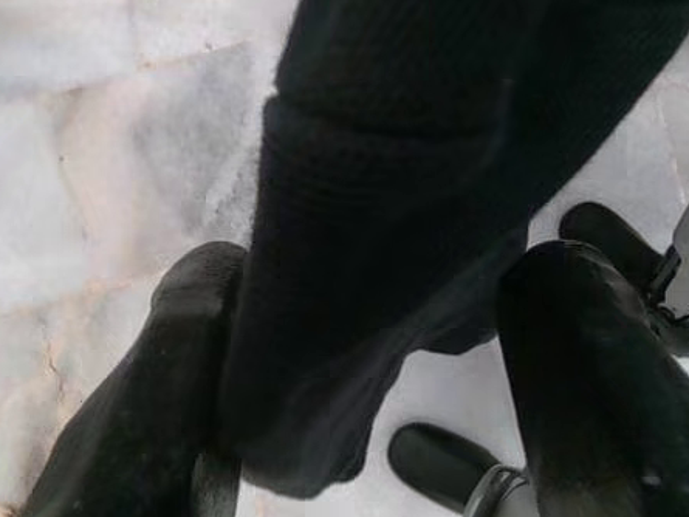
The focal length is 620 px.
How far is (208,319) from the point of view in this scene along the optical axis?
0.077 m

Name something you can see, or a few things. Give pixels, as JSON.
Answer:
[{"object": "black cloth", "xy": [425, 146]}]

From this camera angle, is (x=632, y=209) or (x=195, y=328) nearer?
(x=195, y=328)

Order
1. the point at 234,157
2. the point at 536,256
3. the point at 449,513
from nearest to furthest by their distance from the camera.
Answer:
the point at 536,256, the point at 449,513, the point at 234,157

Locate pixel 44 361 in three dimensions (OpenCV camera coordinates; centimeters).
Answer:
(-34.0, 11.7, 69.6)

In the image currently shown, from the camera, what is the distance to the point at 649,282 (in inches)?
24.62

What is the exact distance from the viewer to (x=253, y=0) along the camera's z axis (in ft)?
2.498

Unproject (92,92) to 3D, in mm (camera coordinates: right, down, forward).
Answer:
(-307, -201, 747)

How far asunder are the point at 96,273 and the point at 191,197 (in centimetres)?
13.8

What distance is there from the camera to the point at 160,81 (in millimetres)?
746

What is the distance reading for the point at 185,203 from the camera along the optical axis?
0.720 m

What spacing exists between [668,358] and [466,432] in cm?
60.7

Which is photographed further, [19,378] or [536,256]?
[19,378]

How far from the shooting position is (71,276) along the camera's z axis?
0.710 meters

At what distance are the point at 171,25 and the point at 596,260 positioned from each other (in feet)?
2.515

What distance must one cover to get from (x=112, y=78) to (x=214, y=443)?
0.770 m

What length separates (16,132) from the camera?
2.438 feet

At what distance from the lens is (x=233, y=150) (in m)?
0.728
